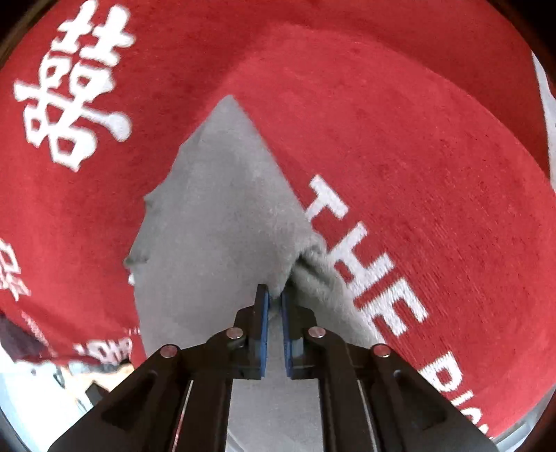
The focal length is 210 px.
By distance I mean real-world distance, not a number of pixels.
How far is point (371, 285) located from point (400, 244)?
0.038 meters

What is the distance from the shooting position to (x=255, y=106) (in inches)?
8.22

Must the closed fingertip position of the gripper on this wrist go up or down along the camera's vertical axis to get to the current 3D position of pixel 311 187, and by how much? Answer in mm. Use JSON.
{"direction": "up", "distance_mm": 78}

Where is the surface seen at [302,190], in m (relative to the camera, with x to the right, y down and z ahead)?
(0.026, -0.040, 0.179)

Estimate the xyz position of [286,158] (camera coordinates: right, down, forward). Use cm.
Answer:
(1.3, -7.1, 18.7)

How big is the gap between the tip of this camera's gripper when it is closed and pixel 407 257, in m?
0.101

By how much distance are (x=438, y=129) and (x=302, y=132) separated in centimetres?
12.5

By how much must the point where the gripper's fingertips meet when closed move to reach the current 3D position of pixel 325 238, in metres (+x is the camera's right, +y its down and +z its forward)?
(0.041, -0.035, 0.038)

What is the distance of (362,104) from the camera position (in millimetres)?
153

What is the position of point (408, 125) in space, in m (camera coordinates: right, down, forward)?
(0.113, -0.092, 0.133)

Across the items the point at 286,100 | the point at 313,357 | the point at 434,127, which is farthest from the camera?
the point at 286,100

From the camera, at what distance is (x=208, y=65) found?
211 mm

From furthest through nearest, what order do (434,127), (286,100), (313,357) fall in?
1. (286,100)
2. (434,127)
3. (313,357)

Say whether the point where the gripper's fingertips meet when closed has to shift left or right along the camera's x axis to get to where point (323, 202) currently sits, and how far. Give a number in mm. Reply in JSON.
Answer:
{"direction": "right", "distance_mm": 40}

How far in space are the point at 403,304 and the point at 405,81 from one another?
0.634 ft

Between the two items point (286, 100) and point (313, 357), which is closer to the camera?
point (313, 357)

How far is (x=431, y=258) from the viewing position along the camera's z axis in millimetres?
124

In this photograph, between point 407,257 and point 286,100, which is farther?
point 286,100

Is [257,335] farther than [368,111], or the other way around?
[368,111]

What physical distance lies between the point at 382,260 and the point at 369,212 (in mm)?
38

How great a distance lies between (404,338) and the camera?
132 millimetres

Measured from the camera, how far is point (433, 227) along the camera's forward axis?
0.124 m

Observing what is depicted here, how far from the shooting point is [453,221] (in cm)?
11.6

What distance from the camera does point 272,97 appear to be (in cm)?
19.9

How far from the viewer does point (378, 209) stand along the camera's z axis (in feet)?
0.479

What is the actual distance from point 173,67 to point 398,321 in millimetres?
364

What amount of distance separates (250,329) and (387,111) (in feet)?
0.627
